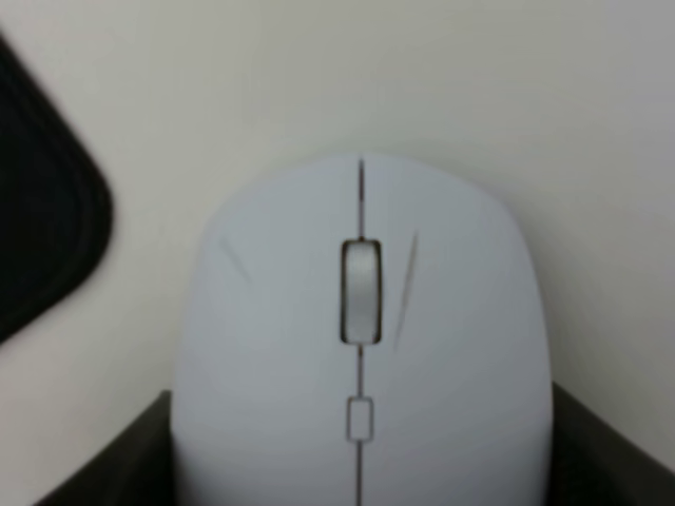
Hey, which is nearer the camera, the spot at pixel x=604, y=367 or the mouse located at x=358, y=317? the mouse located at x=358, y=317
Compute the depth of the spot at pixel x=578, y=198 in camera coordinates. I need it in inches. about 4.5 inches
What's the camera depth reading for the spot at pixel x=526, y=69 in inches? about 4.4 inches
At what distance from the camera does the spot at pixel x=207, y=125 appear in inches? about 4.4 inches
